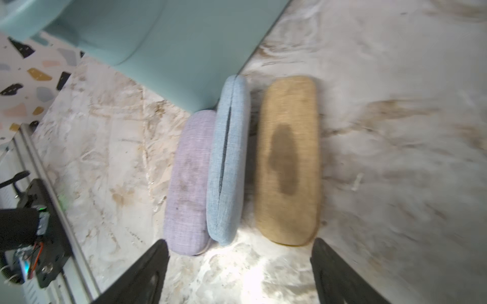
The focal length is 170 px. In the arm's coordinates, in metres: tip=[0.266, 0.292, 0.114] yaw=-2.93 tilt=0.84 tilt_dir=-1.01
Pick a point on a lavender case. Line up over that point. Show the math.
Lavender case: at (188, 182)
Where the gripper would land: (267, 233)
Error right in the picture ≈ -0.085 m
Error up in the picture ≈ 0.047 m
Picture right, in the arm's axes = (cos(yaw), sin(yaw)) = (cos(-2.93), sin(-2.93)) = (-0.978, -0.210)
Picture up, in the arm's axes = (-sin(yaw), cos(yaw)) = (0.210, -0.978)
Move = error right · picture right + error up · picture up = -0.085 · (-0.978, -0.210) + 0.047 · (0.210, -0.978) = (0.093, -0.028) m
New position = tip + move = (0.266, 0.292) + (0.093, -0.028) = (0.359, 0.264) m
Length of the move = √(0.093² + (-0.028)²) = 0.097 m
Already lined up (within 0.02 m)? 0.097 ≥ 0.02, so no
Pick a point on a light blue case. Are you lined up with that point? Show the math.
Light blue case: at (227, 163)
Where the gripper would land: (267, 233)
Error right in the picture ≈ -0.027 m
Error up in the picture ≈ 0.056 m
Picture right, in the arm's axes = (cos(yaw), sin(yaw)) = (cos(-2.93), sin(-2.93)) = (-0.978, -0.210)
Picture up, in the arm's axes = (-sin(yaw), cos(yaw)) = (0.210, -0.978)
Move = error right · picture right + error up · picture up = -0.027 · (-0.978, -0.210) + 0.056 · (0.210, -0.978) = (0.038, -0.049) m
New position = tip + move = (0.266, 0.292) + (0.038, -0.049) = (0.304, 0.243) m
Length of the move = √(0.038² + (-0.049)²) = 0.062 m
Lined up (within 0.02 m)? 0.062 ≥ 0.02, so no
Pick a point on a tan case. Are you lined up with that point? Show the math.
Tan case: at (288, 163)
Where the gripper would land: (267, 233)
Error right in the picture ≈ 0.025 m
Error up in the picture ≈ 0.058 m
Picture right, in the arm's axes = (cos(yaw), sin(yaw)) = (cos(-2.93), sin(-2.93)) = (-0.978, -0.210)
Picture up, in the arm's axes = (-sin(yaw), cos(yaw)) = (0.210, -0.978)
Move = error right · picture right + error up · picture up = 0.025 · (-0.978, -0.210) + 0.058 · (0.210, -0.978) = (-0.012, -0.062) m
New position = tip + move = (0.266, 0.292) + (-0.012, -0.062) = (0.254, 0.230) m
Length of the move = √((-0.012)² + (-0.062)²) = 0.063 m
Lined up (within 0.02 m)? 0.063 ≥ 0.02, so no
